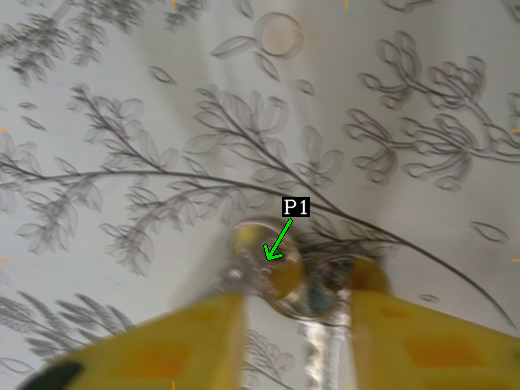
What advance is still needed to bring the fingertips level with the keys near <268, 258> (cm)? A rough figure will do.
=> roughly 1 cm
